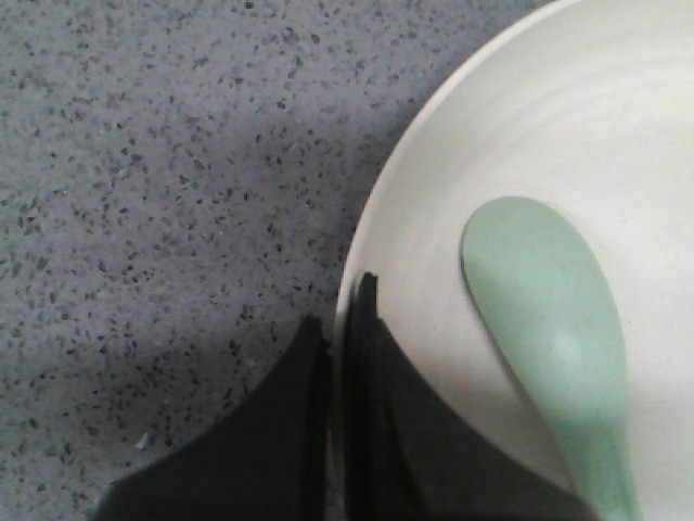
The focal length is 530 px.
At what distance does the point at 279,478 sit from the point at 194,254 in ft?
0.348

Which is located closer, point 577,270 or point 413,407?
point 413,407

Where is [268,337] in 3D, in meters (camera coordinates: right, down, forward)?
(-0.023, 0.029, 0.153)

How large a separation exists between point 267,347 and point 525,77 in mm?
107

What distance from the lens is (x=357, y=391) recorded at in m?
0.108

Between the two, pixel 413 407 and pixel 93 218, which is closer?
pixel 413 407

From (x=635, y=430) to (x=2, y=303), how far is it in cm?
18.6

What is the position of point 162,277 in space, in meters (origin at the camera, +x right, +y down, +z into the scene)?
(-0.054, 0.012, 0.156)

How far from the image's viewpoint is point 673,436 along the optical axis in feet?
0.506

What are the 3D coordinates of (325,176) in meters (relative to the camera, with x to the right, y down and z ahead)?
(-0.007, -0.019, 0.164)

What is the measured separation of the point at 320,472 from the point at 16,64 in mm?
160

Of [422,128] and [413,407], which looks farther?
[422,128]

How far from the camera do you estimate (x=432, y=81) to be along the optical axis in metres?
0.172

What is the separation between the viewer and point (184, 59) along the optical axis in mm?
171

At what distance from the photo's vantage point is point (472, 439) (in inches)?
2.97

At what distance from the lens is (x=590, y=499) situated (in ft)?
0.484

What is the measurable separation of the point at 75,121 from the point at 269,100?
60mm

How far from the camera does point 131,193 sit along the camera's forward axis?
0.162 metres

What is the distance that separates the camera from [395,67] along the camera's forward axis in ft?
0.566

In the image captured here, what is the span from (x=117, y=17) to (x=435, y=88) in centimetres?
10.5

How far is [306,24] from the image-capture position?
0.575 ft
